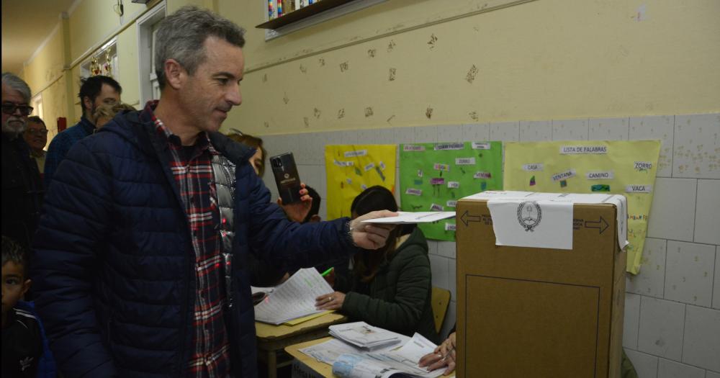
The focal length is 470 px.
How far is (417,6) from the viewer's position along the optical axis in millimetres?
2566

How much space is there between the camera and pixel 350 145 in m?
3.08

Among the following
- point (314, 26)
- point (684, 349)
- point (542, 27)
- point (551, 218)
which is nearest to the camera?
point (551, 218)

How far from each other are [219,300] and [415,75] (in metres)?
1.78

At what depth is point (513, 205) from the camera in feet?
3.39

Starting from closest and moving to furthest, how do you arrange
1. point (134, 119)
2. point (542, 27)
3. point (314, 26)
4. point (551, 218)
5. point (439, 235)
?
1. point (551, 218)
2. point (134, 119)
3. point (542, 27)
4. point (439, 235)
5. point (314, 26)

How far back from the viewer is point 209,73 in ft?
3.99

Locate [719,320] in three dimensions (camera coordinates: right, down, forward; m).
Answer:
(1.24, 0.46, 1.64)

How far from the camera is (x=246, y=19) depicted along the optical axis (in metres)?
3.97

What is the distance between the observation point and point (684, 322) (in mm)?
1725

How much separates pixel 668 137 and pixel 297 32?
2543 mm

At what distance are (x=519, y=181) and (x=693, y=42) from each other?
820 millimetres

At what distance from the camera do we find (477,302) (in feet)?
3.60

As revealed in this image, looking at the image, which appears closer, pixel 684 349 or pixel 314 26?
pixel 684 349

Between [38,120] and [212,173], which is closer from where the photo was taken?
[212,173]

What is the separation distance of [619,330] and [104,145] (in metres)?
1.30

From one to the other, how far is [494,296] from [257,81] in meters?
3.30

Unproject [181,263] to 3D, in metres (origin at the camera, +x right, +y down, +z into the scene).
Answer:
(-0.44, 0.19, 1.18)

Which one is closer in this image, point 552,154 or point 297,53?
point 552,154

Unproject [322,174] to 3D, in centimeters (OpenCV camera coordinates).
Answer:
(-27, -10, 337)

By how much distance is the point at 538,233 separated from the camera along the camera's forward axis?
102 cm

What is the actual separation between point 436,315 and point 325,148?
1.39m

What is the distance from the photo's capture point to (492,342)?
1085mm
